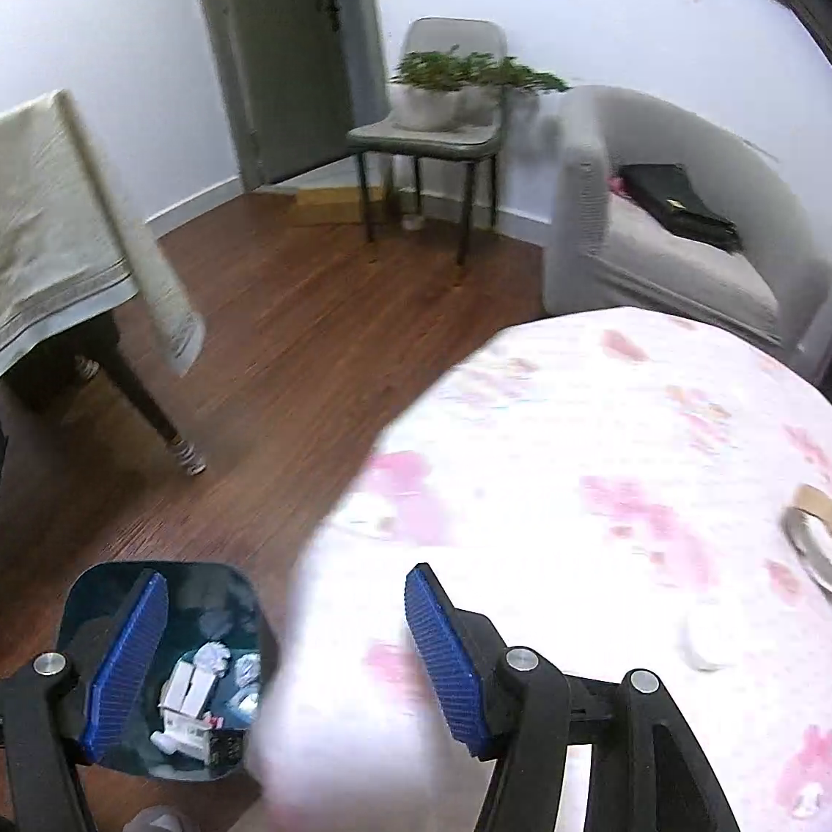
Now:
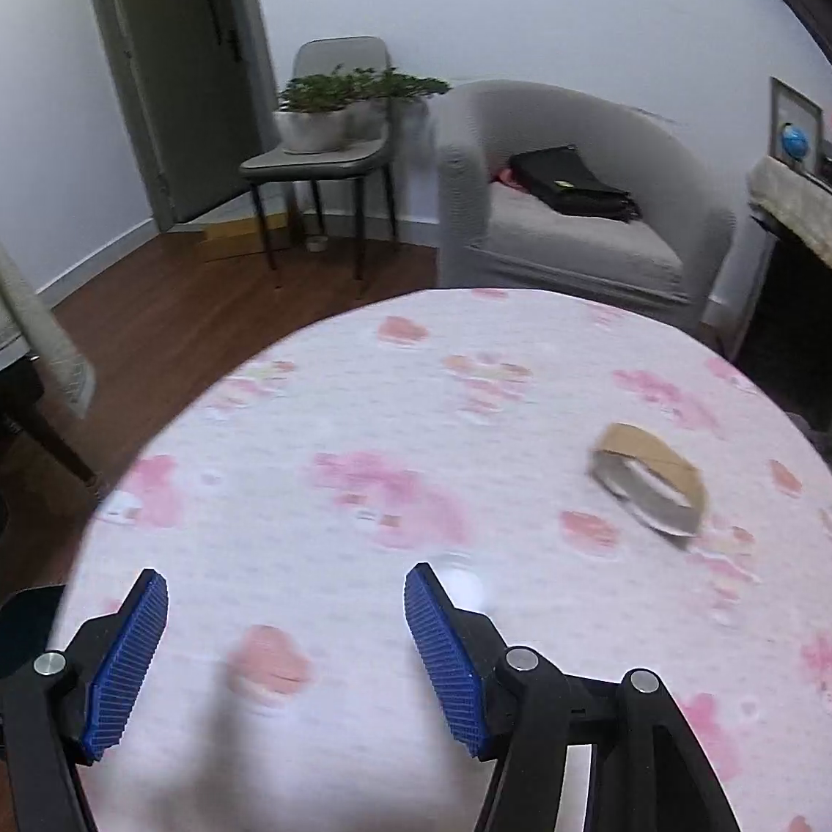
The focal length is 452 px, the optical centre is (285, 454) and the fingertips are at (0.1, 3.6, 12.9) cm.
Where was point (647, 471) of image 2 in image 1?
[827, 533]
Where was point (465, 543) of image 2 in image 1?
[711, 584]
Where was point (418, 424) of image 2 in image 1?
[660, 455]
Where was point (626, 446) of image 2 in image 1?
[814, 507]
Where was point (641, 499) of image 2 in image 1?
[813, 556]
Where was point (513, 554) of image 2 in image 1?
[741, 596]
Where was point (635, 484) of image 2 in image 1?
[810, 542]
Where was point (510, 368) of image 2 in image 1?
[716, 408]
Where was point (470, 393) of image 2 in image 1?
[693, 430]
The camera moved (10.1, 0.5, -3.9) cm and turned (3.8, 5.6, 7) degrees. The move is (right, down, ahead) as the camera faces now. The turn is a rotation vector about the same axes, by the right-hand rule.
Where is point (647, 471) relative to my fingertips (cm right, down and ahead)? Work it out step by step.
Match in image 1: (827, 533)
Lens distortion: too large to triangulate
Depth ≈ 14.7 cm
Right of the camera ≈ 15.6 cm
Down from the camera ≈ 0.7 cm
Offset = (right, down, depth) - fingertips = (15.6, 0.7, 14.7) - (0.1, 3.6, 12.9) = (15.5, -2.9, 1.8) cm
Between the fingers? no
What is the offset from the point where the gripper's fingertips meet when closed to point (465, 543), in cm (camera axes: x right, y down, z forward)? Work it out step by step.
Match in image 1: (711, 584)
Lens distortion: too large to triangulate
Depth ≈ 17.3 cm
Right of the camera ≈ 7.5 cm
Down from the camera ≈ 3.7 cm
Offset = (right, down, depth) - fingertips = (7.5, 3.7, 17.3) - (0.1, 3.6, 12.9) = (7.4, 0.1, 4.4) cm
Between the fingers? no
